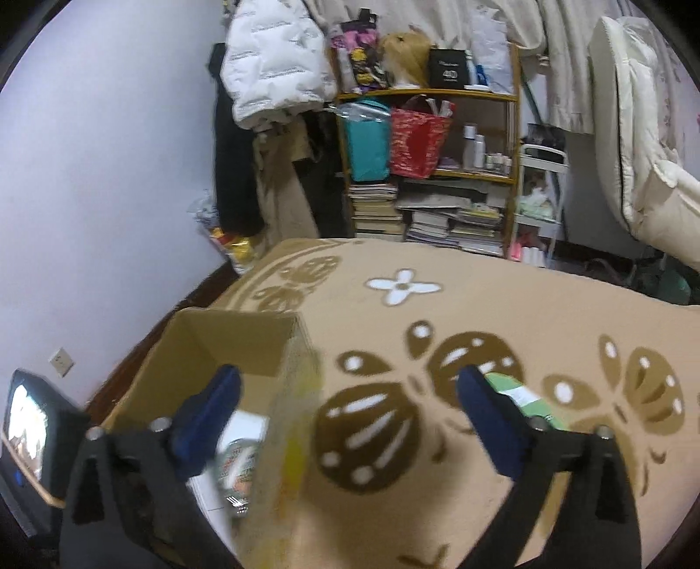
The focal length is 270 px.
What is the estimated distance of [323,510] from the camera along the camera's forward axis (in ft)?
0.589

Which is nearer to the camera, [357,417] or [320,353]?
[357,417]

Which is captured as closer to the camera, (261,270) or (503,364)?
(503,364)

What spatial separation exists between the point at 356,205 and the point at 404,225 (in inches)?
8.63

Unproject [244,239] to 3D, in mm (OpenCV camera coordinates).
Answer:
(-449, -218, 1074)

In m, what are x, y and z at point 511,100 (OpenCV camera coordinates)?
(0.560, -0.657, 0.635)

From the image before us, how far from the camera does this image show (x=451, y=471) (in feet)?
0.637

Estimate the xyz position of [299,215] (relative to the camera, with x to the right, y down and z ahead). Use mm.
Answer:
(-214, -316, 1093)

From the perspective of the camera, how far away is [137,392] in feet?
0.568

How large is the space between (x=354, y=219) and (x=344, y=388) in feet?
3.119

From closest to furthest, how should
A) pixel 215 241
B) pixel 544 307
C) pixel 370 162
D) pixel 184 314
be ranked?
pixel 184 314 < pixel 544 307 < pixel 370 162 < pixel 215 241

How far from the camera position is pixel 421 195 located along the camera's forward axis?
1041mm

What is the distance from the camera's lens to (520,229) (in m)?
1.004

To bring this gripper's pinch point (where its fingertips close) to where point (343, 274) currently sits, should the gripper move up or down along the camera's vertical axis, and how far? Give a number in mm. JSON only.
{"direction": "up", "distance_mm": 63}

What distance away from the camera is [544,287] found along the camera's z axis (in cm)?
36.2

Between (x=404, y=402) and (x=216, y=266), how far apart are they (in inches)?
48.39

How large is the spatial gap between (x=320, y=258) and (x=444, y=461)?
1.354 ft

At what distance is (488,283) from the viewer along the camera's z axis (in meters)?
0.387

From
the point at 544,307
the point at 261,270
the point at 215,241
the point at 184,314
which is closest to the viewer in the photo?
the point at 184,314

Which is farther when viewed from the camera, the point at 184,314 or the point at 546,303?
the point at 546,303

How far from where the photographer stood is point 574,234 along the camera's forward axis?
1.007 meters

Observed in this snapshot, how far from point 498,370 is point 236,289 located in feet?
1.509

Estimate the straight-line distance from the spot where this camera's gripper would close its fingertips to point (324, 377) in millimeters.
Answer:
177

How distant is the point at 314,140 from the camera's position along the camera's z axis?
103.6 cm

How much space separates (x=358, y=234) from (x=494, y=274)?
82.8 cm

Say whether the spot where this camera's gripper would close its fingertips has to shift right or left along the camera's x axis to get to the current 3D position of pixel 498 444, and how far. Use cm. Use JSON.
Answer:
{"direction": "right", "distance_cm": 4.8}

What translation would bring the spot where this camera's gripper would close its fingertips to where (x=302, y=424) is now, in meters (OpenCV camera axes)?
(-0.042, 0.078, 0.079)
